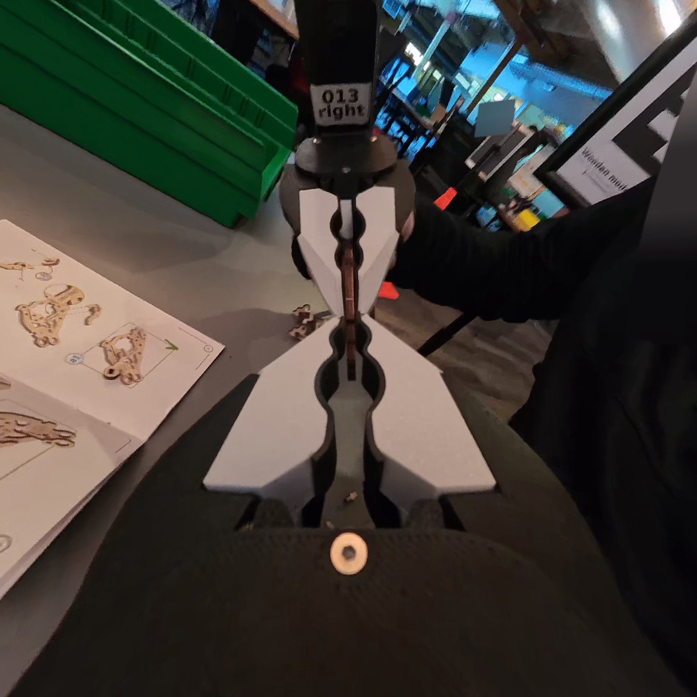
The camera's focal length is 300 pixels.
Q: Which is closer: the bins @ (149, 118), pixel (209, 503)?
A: pixel (209, 503)
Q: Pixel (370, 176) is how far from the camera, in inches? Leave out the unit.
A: 7.9
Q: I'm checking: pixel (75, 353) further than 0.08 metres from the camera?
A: yes
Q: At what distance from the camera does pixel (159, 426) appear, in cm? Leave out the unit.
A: 18.4
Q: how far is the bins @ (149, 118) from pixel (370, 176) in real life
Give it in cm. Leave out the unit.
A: 21.4
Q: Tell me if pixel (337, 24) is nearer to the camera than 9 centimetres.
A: no
